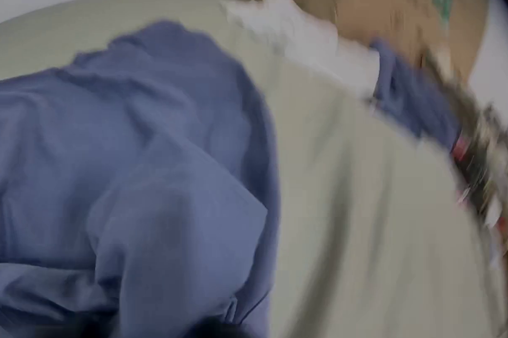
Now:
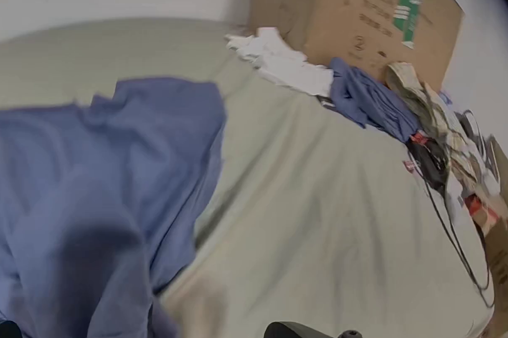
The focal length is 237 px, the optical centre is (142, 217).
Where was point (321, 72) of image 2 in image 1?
[364, 58]
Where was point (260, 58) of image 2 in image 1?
[280, 35]
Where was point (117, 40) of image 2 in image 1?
[79, 21]
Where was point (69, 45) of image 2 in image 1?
[19, 36]
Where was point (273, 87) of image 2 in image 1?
[311, 79]
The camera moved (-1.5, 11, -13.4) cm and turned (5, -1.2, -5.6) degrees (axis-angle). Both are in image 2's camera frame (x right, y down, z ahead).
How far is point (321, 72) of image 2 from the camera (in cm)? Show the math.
Match in image 1: (364, 58)
Lens distortion: too large to triangulate
Depth by eye: about 33.2 cm
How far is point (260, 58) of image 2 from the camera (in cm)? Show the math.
Match in image 1: (280, 35)
Lens distortion: too large to triangulate
Depth by eye: about 40.7 cm
